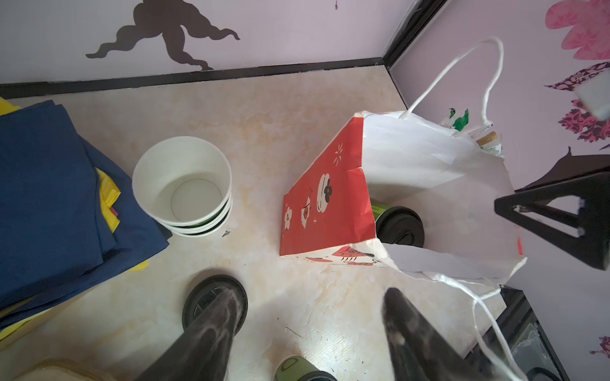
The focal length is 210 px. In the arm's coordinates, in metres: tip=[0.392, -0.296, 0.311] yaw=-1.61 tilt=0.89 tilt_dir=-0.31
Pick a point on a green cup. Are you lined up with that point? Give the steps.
Green cup: pixel (295, 369)
Where the gripper would land if lowered straight down: (249, 281)
Error right in the image ≈ 0.065 m
Error up in the image ≈ -0.101 m
Image right, in the arm's axes = (cos(yaw), sin(yaw)) = (cos(-1.61), sin(-1.61)) = (-0.039, -0.999)
Image up, in the arm's axes = (-sin(yaw), cos(yaw)) = (0.999, -0.039)
Move = error right · image right + error up · image up = 0.065 · (-0.039, -0.999) + (-0.101) · (0.999, -0.039) = (-0.103, -0.061) m
Target = tip + move = (0.392, -0.296) + (-0.103, -0.061) = (0.289, -0.357) m
Length of the move = √((-0.103)² + (-0.061)²) = 0.120 m
Lined up (within 0.02 m)? 0.120 ≥ 0.02, so no
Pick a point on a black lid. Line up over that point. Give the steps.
Black lid: pixel (399, 223)
Where the gripper would land if lowered straight down: (249, 281)
Error right in the image ≈ 0.196 m
Error up in the image ≈ 0.076 m
Image right, in the arm's axes = (cos(yaw), sin(yaw)) = (cos(-1.61), sin(-1.61)) = (-0.039, -0.999)
Image up, in the arm's axes = (-sin(yaw), cos(yaw)) = (0.999, -0.039)
Move = error right · image right + error up · image up = 0.196 · (-0.039, -0.999) + 0.076 · (0.999, -0.039) = (0.068, -0.199) m
Target = tip + move = (0.392, -0.296) + (0.068, -0.199) = (0.460, -0.495) m
Length of the move = √(0.068² + (-0.199)²) = 0.210 m
Lined up already (within 0.02 m)? 0.210 ≥ 0.02, so no
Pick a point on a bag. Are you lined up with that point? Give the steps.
Bag: pixel (395, 159)
Where the gripper would land if lowered straight down: (249, 281)
Error right in the image ≈ 0.162 m
Error up in the image ≈ 0.145 m
Image right, in the arm's axes = (cos(yaw), sin(yaw)) = (cos(-1.61), sin(-1.61)) = (-0.039, -0.999)
Image up, in the arm's axes = (-sin(yaw), cos(yaw)) = (0.999, -0.039)
Move = error right · image right + error up · image up = 0.162 · (-0.039, -0.999) + 0.145 · (0.999, -0.039) = (0.139, -0.167) m
Target = tip + move = (0.392, -0.296) + (0.139, -0.167) = (0.531, -0.463) m
Length of the move = √(0.139² + (-0.167)²) = 0.217 m
Lined up (within 0.02 m)? 0.217 ≥ 0.02, so no
